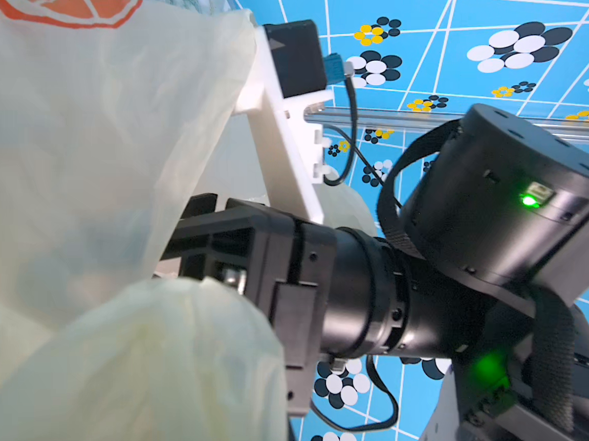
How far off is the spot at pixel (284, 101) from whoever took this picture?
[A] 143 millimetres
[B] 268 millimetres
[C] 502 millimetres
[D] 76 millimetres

A

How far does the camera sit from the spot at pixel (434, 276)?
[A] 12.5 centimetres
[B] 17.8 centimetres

B

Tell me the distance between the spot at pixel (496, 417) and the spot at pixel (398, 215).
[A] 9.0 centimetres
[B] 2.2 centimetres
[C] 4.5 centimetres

A

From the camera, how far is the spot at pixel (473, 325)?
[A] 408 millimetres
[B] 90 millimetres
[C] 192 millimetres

C

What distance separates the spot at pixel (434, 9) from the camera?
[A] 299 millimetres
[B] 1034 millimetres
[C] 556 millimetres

C

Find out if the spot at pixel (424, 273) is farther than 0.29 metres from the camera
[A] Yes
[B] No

B

